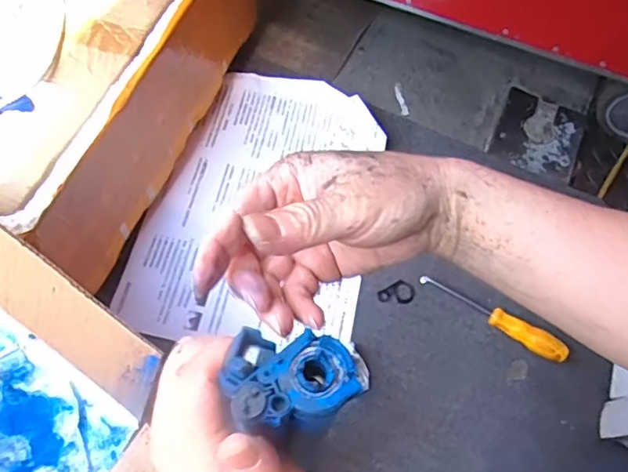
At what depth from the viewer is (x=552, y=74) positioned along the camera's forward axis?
0.895m

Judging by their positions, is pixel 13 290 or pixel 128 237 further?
pixel 128 237

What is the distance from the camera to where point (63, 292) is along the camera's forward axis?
0.440 meters

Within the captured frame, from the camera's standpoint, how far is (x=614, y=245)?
0.284 m

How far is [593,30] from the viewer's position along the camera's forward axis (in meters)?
1.026

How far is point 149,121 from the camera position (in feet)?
2.104

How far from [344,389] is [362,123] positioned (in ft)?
2.019

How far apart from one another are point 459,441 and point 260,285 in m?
0.468

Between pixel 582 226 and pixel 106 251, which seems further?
pixel 106 251

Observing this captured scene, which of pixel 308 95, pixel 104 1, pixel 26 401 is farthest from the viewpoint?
pixel 308 95

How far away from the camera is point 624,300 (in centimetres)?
28.3

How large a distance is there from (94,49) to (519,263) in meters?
0.548

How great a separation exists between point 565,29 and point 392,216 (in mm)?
1024

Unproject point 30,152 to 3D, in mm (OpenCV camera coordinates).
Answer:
(-299, -88, 571)

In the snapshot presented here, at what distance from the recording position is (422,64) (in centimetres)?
88.7

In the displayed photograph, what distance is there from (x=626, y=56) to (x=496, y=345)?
66.0cm

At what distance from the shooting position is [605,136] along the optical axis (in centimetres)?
86.9

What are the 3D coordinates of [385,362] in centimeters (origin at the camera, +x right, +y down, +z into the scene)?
(8.9, 15.8, 67.4)

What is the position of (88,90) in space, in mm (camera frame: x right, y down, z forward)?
(-252, -162, 604)

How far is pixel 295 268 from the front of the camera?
0.306 m

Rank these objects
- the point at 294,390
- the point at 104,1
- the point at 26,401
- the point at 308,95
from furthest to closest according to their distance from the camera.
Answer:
1. the point at 308,95
2. the point at 104,1
3. the point at 26,401
4. the point at 294,390

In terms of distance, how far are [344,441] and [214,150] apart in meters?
0.428
